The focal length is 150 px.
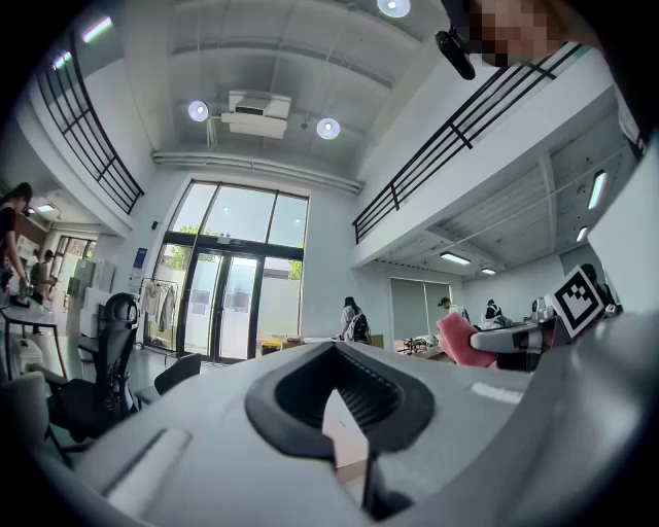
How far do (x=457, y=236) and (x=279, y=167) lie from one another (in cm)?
436.9

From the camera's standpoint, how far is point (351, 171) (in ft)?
13.957

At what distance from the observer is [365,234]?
3.689m

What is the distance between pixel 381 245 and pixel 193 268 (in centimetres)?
393.1

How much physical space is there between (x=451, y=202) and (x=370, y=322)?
2.896 m

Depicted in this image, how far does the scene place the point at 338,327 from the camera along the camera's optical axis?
3206 millimetres

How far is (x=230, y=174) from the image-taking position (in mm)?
3319

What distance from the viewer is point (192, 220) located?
2993mm

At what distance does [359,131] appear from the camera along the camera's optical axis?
3426 mm

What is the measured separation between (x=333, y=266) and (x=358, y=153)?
3.319 metres

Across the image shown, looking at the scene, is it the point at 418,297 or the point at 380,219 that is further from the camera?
the point at 418,297

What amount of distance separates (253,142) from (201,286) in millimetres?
4139

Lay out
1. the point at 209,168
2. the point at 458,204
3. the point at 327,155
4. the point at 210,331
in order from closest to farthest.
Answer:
the point at 458,204 < the point at 210,331 < the point at 209,168 < the point at 327,155

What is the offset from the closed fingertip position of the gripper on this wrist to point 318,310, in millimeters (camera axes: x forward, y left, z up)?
(3080, 283, -868)

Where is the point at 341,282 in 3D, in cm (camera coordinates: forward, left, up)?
(353.9, -21.7, -36.9)

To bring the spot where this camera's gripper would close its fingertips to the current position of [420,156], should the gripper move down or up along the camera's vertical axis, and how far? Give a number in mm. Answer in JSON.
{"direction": "up", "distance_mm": 1939}

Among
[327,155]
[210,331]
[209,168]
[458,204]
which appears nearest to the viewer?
[458,204]

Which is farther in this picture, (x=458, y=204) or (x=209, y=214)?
(x=209, y=214)

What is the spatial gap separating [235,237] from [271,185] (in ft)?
5.595

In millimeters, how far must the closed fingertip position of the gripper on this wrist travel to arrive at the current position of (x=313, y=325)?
3193

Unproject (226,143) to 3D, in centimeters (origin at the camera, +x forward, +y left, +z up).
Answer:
(331.3, 306.8, 357.6)

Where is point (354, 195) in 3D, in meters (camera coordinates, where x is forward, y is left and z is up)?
(4.369, -0.679, 2.124)

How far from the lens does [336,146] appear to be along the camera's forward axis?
3860mm

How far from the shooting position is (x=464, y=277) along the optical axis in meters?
5.132

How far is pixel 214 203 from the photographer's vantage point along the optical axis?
332.7 cm

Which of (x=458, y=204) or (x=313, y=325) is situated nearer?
(x=458, y=204)

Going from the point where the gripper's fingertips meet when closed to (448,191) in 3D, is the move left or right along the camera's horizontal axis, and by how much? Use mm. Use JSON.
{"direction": "right", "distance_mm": 1442}
